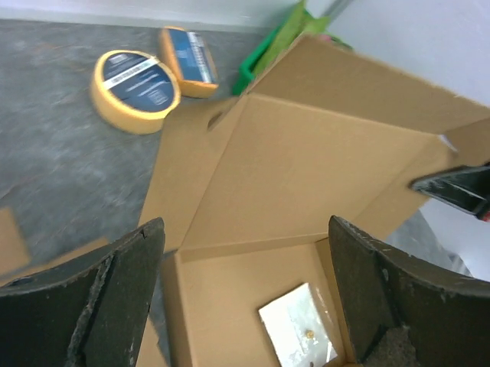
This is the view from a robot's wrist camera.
Operator: Let me know the depth of the box tray @ (x=230, y=284). I need it in inches.
Robot: 15.3
Operator: Let me know the depth of the packet @ (x=302, y=325). I need it in inches.
Robot: 16.5
Operator: Which direction and how far sideways to align the fingertips with the packet @ (x=302, y=325)? I need it in inches.
Robot: right: 3.0
Operator: Exercise: find the lateral displacement from the fingertips to the box tray @ (x=230, y=284). I need it in inches.
Robot: left: 0.9
